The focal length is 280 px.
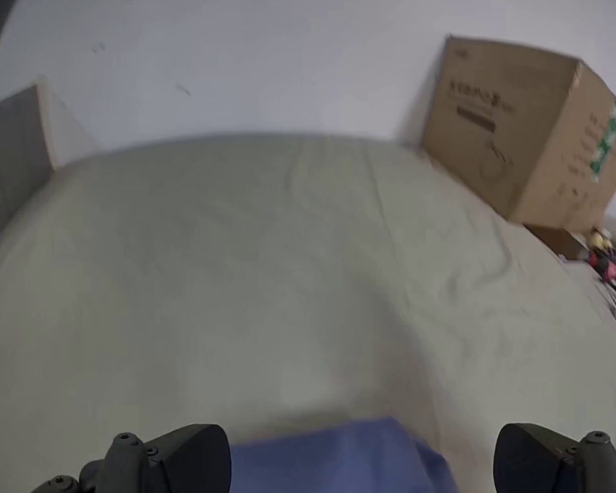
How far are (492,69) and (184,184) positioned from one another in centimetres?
93.4

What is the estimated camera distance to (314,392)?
26.3 cm

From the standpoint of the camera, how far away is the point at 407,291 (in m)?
0.39

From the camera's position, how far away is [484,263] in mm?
468

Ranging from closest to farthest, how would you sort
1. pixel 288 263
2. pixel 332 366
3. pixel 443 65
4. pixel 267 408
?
1. pixel 267 408
2. pixel 332 366
3. pixel 288 263
4. pixel 443 65

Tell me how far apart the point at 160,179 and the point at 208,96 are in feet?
1.45

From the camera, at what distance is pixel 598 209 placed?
2.119ft

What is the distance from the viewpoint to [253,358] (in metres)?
0.29

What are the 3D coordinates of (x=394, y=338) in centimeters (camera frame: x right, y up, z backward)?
(10.5, -11.3, -32.2)

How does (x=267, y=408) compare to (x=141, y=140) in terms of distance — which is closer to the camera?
(x=267, y=408)

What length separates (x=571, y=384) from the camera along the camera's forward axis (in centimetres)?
25.2

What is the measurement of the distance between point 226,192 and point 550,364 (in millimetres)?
672

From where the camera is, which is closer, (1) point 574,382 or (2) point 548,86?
(1) point 574,382

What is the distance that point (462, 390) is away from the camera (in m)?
0.26

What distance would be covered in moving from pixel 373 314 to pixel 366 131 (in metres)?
0.92

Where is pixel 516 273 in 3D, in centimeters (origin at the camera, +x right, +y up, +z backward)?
(40.9, -4.1, -45.3)

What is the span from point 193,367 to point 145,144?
93.4 cm

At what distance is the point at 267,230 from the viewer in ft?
1.59

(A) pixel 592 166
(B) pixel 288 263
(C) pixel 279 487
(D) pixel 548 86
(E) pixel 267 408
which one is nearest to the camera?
(C) pixel 279 487

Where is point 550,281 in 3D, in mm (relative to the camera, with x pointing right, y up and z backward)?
(511, -55, -448)

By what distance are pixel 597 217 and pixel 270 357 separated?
46.99 inches

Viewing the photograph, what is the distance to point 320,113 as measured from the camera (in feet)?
3.31
